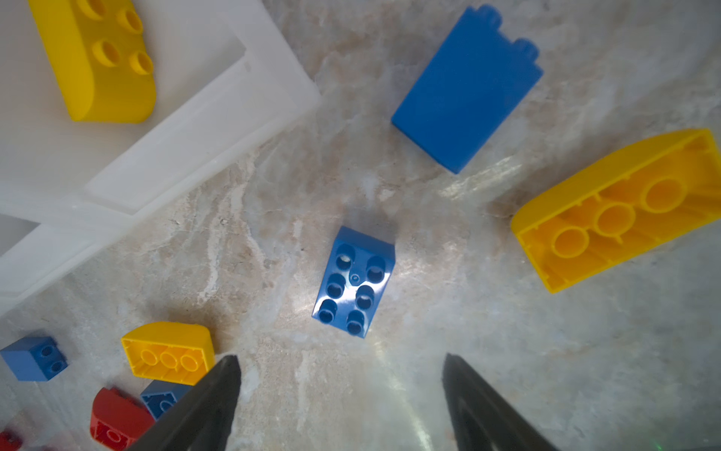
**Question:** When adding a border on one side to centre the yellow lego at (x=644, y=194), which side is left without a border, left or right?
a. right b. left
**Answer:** b

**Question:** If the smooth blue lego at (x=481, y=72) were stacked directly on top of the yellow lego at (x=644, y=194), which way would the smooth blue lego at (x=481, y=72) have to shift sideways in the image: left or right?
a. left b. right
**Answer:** b

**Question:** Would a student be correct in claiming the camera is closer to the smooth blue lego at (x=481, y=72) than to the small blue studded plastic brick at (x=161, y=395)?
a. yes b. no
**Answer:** a

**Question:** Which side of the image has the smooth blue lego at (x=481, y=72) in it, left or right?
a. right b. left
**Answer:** a

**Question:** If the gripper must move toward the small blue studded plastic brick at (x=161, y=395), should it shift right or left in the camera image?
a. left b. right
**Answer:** a

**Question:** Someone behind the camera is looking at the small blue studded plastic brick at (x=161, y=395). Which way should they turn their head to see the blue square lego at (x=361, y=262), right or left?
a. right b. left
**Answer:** a

